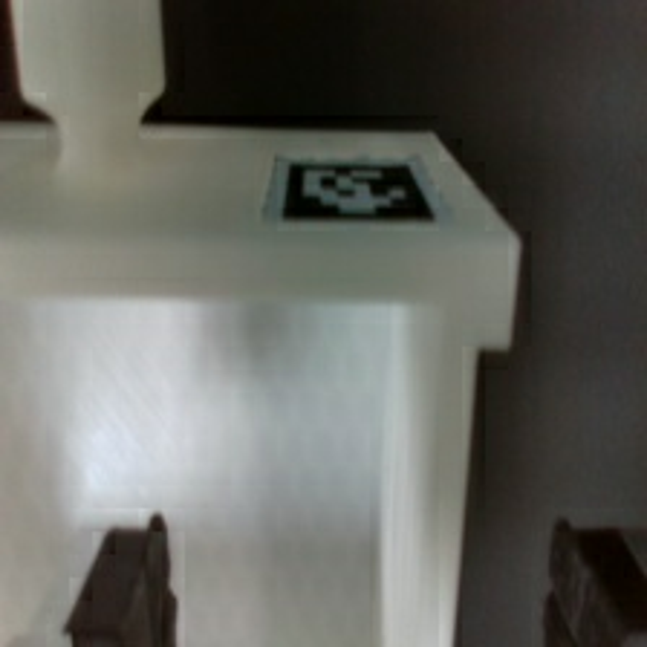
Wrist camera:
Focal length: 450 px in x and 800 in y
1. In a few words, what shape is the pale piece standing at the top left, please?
Upright, narrowing near its base
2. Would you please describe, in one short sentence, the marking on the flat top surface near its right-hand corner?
It is a black square with a blocky white pattern inside and a pale border.
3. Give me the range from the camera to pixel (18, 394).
0.101 m
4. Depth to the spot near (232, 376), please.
0.102 m
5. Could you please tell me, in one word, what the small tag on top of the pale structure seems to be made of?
Paper
